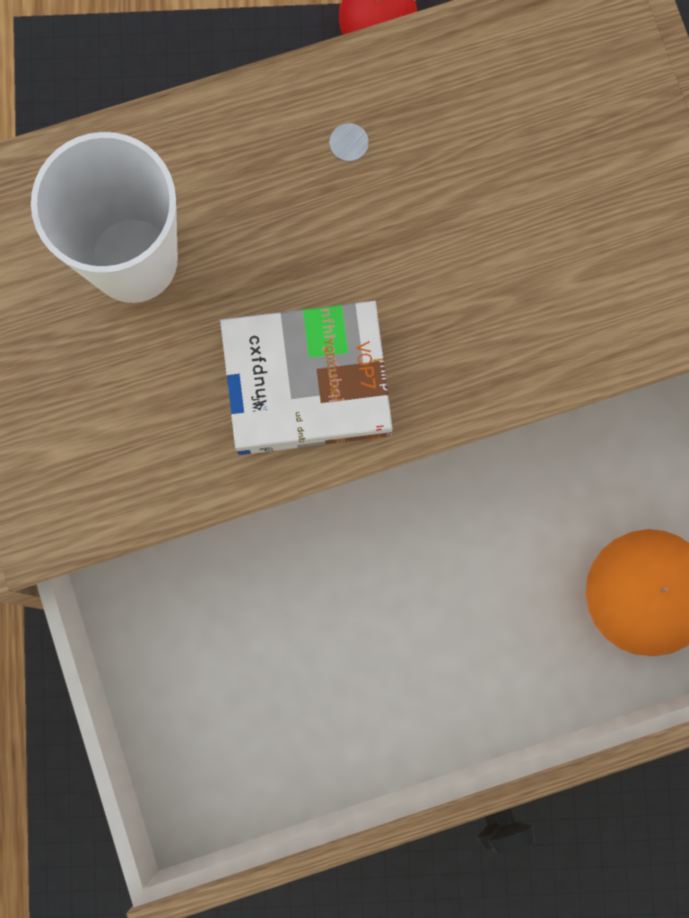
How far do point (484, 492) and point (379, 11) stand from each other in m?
0.641

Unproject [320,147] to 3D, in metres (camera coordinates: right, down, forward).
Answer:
(-0.014, -0.180, 0.883)

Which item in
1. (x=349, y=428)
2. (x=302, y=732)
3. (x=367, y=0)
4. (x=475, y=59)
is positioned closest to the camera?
(x=349, y=428)

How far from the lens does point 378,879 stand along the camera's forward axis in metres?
1.395

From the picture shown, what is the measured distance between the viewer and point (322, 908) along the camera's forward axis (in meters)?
1.391

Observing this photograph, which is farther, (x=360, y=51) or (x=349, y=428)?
(x=360, y=51)

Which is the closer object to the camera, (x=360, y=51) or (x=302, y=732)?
(x=360, y=51)

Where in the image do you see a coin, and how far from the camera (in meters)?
(349, 142), 0.882 meters

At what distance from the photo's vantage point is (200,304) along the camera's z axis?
0.871 meters

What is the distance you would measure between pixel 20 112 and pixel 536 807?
32.54 inches

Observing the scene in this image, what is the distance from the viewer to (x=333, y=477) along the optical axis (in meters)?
0.859

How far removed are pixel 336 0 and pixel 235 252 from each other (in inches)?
55.86

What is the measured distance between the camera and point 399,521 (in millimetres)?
966

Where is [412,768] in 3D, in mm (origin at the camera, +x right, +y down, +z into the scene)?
(42, 192, 946)

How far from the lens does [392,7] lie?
1.432 meters

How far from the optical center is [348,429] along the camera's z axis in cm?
83.2

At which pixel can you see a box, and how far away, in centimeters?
(306, 377), 83.6 centimeters

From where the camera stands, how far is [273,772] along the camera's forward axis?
0.945 metres

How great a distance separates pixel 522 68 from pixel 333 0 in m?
1.371
